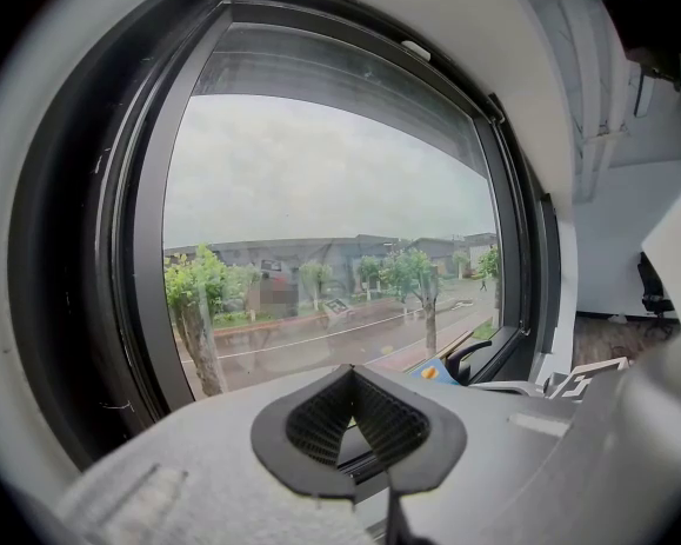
depth of the point at <427, 247>
Give it in centimeters. Digits only.
33.9
Checking: how far is the point at <439, 155> from my camera right now in centimeters? Digits only.
35.9
Which is more close to camera, the point at <281, 141> or the point at <200, 167>?
point at <200, 167>
How much is the distance from the point at <200, 167> to the point at <235, 198> in centimeters? Digits only.
6.6
What's the camera's distance to the point at <235, 198> in centimeters? Digits only.
19.8
Estimate how far from the lens the point at <362, 232> is. Give it in centimeters. Digits only.
27.7
